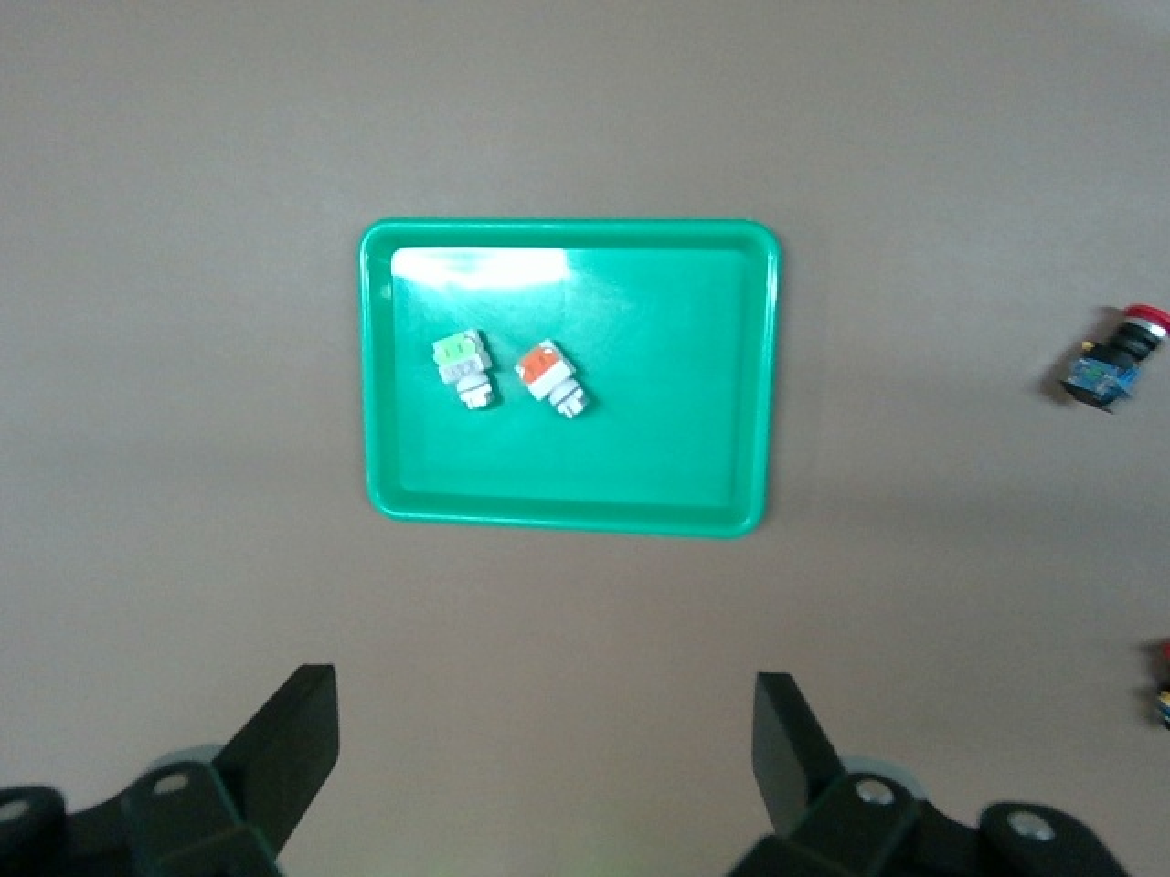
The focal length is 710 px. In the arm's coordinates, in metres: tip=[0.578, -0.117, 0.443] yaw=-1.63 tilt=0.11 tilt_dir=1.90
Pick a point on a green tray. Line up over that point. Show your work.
Green tray: pixel (640, 457)
Going straight down, the gripper lands at: (634, 450)
Offset right in the image ~ 0.005 m
Offset up in the image ~ -0.006 m
Image right, in the arm's axes = (cos(yaw), sin(yaw)) = (cos(-1.63), sin(-1.63)) = (-0.059, -0.998)
Image up, in the arm's axes = (-sin(yaw), cos(yaw)) = (0.998, -0.059)
Move = offset right * image right + offset up * image up = 0.005 * (-0.059, -0.998) + (-0.006) * (0.998, -0.059) = (-0.006, -0.005) m
Goal = tip + move = (0.578, -0.117) + (-0.006, -0.005) = (0.572, -0.122) m
Length of the move = sqrt((-0.006)**2 + (-0.005)**2) = 0.008 m
Already lined up (within 0.02 m)? 0.008 < 0.02, so yes
